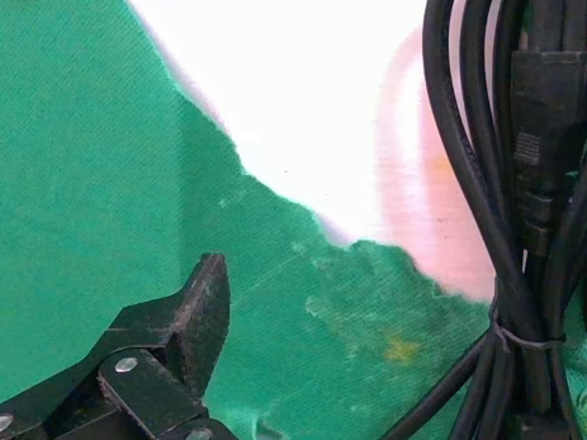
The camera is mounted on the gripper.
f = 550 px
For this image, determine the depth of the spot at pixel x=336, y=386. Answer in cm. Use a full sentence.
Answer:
Relative to the camera, the spot at pixel x=336, y=386 sits at a depth of 20.4 centimetres.
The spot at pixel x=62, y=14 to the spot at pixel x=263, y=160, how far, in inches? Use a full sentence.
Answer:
A straight line from the spot at pixel x=62, y=14 to the spot at pixel x=263, y=160 would be 3.3 inches long.
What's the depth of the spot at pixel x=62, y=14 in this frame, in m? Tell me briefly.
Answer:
The depth of the spot at pixel x=62, y=14 is 0.196 metres.
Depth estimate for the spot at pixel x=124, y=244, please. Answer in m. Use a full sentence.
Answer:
Along the camera's viewing axis, the spot at pixel x=124, y=244 is 0.222 metres out.
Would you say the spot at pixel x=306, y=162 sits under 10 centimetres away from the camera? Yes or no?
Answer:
no
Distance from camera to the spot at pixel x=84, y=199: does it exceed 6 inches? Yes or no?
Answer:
yes
